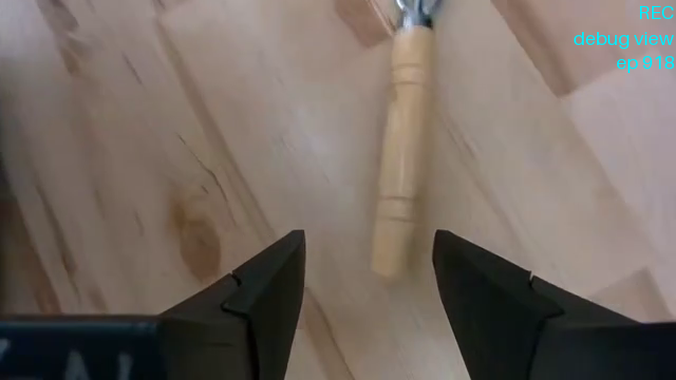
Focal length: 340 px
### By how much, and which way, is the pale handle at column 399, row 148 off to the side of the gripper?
right 1.4 cm

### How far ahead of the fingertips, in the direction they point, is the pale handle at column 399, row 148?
approximately 3.9 cm

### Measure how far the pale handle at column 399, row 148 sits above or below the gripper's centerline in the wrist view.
up 2.5 cm

